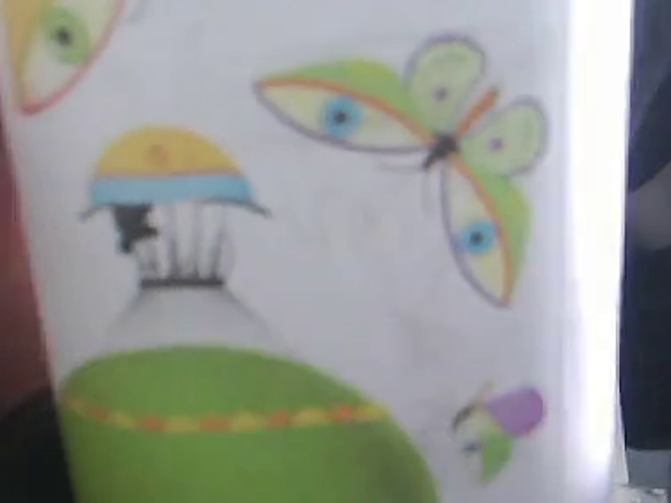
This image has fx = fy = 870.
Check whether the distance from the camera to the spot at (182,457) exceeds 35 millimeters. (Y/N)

Y.

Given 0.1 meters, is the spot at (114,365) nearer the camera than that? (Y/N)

Y.

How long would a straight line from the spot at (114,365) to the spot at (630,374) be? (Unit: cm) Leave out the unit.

64.0

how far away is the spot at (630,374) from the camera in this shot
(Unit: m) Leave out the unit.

0.668

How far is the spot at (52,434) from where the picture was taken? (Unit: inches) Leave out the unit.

4.0

